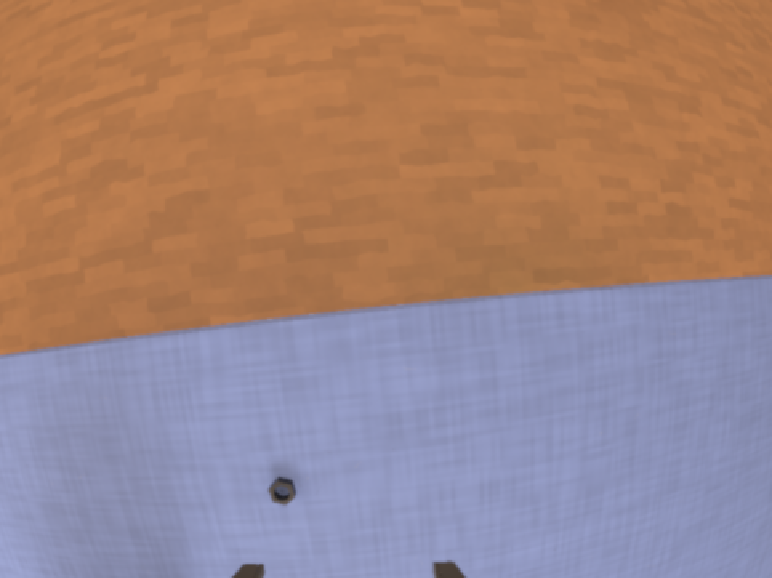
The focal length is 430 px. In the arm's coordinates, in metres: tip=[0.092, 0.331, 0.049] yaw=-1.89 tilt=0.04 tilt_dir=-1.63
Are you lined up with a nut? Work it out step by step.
Nut: pixel (285, 484)
Spot straight below the gripper: (347, 507)
Error right in the image ≈ -0.031 m
Error up in the image ≈ 0.018 m
Image right, in the arm's axes = (cos(yaw), sin(yaw)) = (cos(-1.89), sin(-1.89)) = (-0.314, -0.949)
Image up, in the arm's axes = (-sin(yaw), cos(yaw)) = (0.949, -0.314)
Move = error right × image right + error up × image up = -0.031 × (-0.314, -0.949) + 0.018 × (0.949, -0.314) = (0.027, 0.024) m
Goal = tip + move = (0.092, 0.331) + (0.027, 0.024) = (0.119, 0.355) m
Distance to move = √(0.027² + 0.024²) = 0.036 m
Lined up (within 0.02 m)? 0.036 ≥ 0.02, so no
